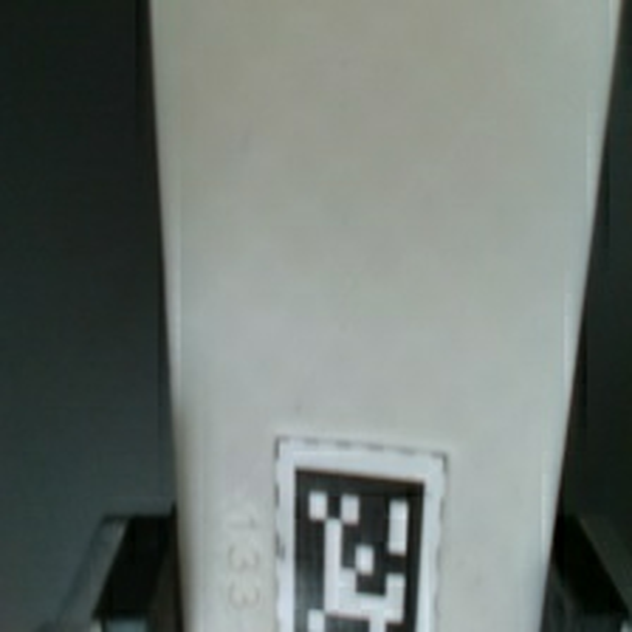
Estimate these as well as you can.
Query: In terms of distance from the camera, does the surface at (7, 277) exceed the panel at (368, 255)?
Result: Yes.
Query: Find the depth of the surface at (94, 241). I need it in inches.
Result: 6.1
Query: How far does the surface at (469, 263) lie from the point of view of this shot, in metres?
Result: 0.063
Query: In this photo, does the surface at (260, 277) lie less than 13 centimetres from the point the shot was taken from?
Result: Yes.
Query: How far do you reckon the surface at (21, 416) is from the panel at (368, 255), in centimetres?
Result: 15.7
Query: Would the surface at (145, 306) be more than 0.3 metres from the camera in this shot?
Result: No.
